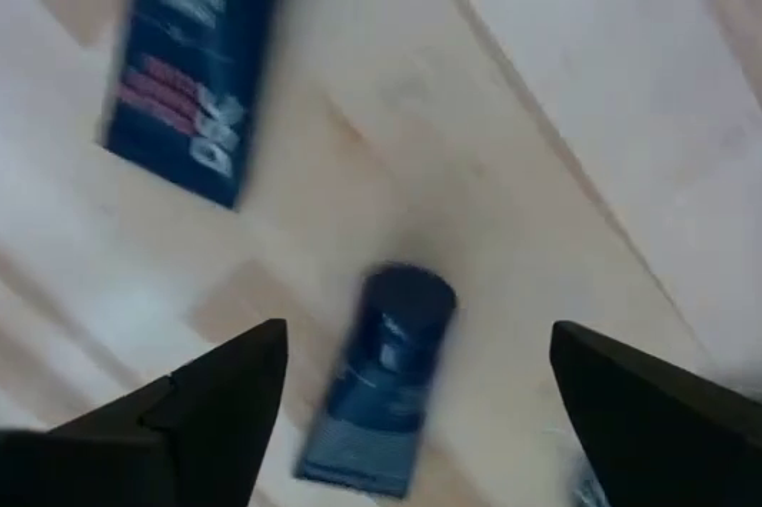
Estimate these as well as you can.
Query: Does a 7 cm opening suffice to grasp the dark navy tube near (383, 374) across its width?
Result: Yes
